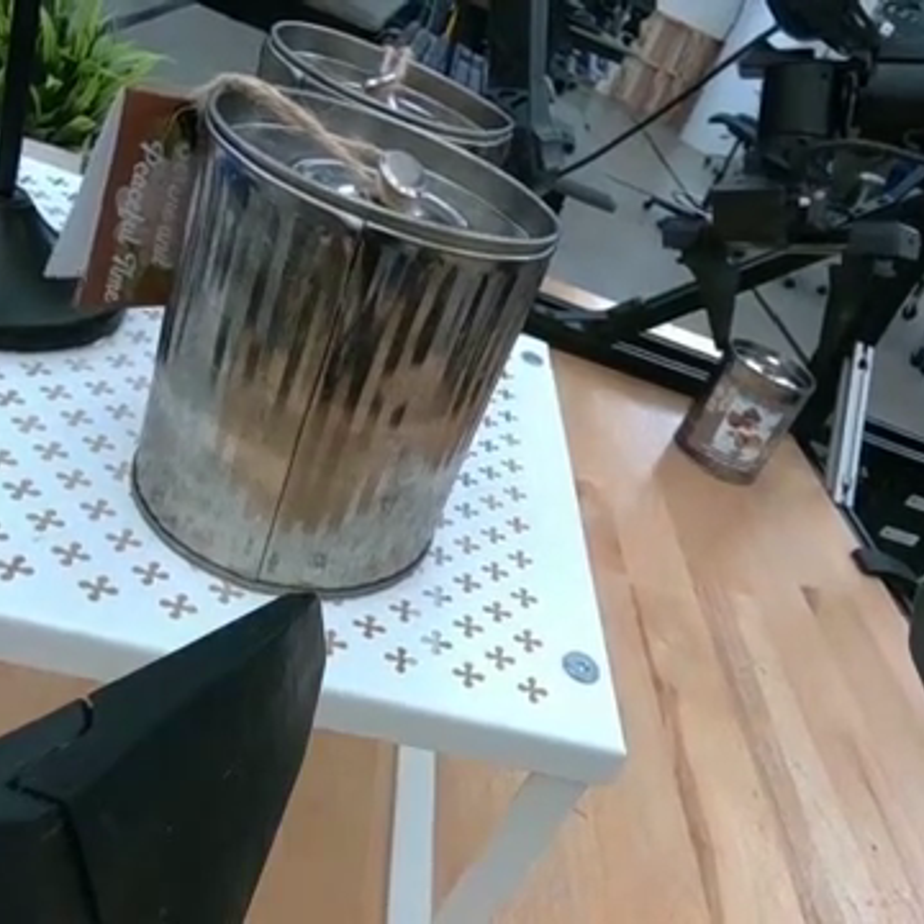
Q1. lateral offset of the tag located at (127,222) from the gripper fingers? Tell me briefly.
A1. Roughly 3.8in left for the tag located at (127,222).

Q2. Please tell me how far I should go up or down in the tool frame to center on the tag located at (127,222). Tell me briefly.
A2. A correction of 1.8in up.

